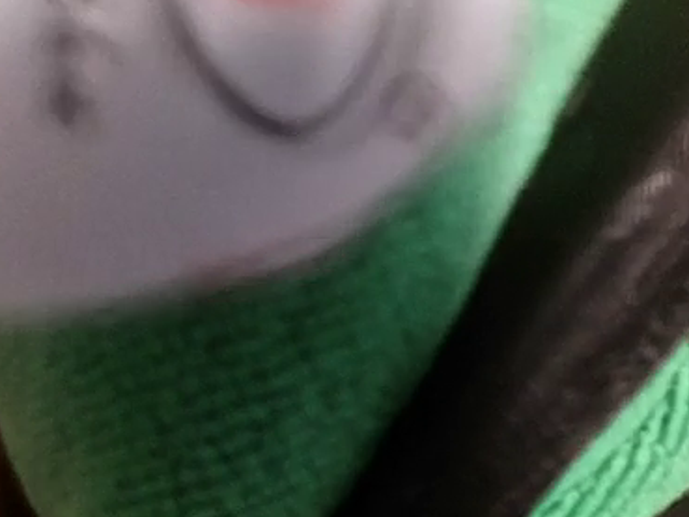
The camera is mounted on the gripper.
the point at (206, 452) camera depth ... 4.3cm
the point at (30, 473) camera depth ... 5.2cm
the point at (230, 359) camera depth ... 4.3cm
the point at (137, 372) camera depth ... 4.5cm
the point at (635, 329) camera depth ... 3.0cm
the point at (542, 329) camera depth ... 3.1cm
